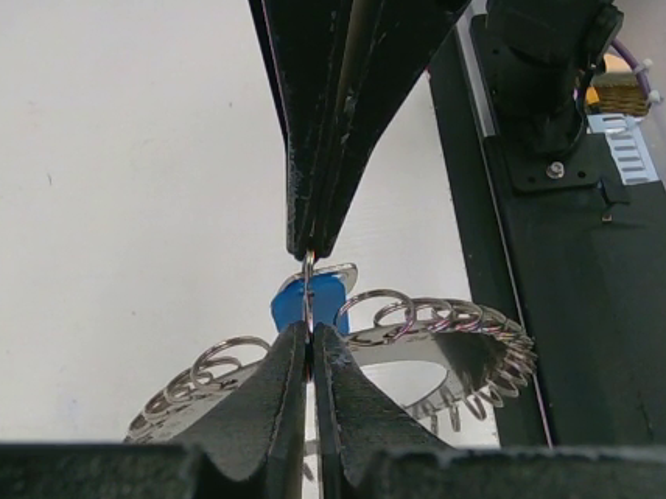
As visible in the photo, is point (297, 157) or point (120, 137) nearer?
point (297, 157)

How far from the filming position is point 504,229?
486 millimetres

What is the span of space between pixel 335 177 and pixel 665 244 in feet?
1.35

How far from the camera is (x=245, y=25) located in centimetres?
60.7

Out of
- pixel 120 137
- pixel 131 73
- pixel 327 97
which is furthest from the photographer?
pixel 131 73

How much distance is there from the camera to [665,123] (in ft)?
1.72

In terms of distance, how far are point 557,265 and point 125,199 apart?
35.6cm

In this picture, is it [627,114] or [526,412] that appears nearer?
[526,412]

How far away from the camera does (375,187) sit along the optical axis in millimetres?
513

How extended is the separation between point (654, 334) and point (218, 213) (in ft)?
1.13

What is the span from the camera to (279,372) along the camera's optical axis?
0.358 feet

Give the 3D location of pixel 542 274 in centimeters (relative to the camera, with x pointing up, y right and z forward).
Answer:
(-1.9, 15.8, 46.5)

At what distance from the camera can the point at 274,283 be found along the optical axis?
47.5 cm

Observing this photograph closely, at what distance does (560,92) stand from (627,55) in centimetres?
11.7

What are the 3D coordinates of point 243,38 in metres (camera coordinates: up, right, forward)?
(0.207, -0.088, 0.600)

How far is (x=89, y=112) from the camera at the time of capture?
566mm

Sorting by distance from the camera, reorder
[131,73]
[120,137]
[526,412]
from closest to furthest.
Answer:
[526,412]
[120,137]
[131,73]

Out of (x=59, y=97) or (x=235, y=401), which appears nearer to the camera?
(x=235, y=401)

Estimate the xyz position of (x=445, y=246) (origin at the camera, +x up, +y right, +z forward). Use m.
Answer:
(0.002, 0.089, 0.485)

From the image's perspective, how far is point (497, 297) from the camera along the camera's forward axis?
0.47 m

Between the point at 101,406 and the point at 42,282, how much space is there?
0.12 metres

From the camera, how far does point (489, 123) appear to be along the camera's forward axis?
1.745 ft

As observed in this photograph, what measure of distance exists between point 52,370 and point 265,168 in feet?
0.77
